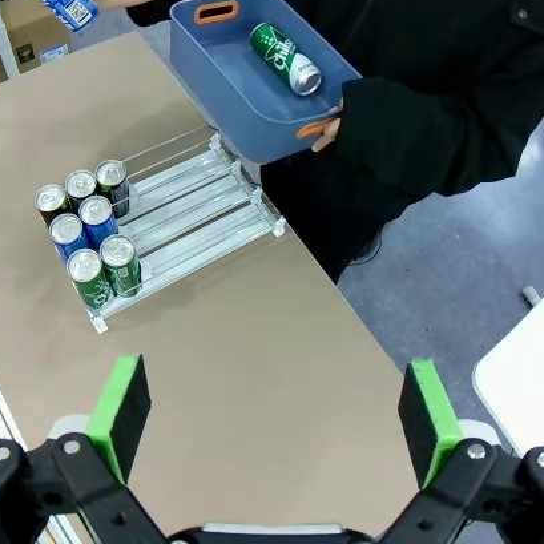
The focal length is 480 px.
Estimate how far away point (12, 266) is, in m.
0.78
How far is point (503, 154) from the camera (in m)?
0.64
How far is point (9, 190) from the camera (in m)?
0.85
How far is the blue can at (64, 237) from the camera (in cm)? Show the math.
Real span ≈ 4.9 cm
Endpoints: (54, 243), (83, 227)
Span in pixels = √((83 - 54)² + (243 - 227)²) = 33 px
Depth = focal length · real span / span in pixels = 480 · 4.9 / 33 = 71.3 cm
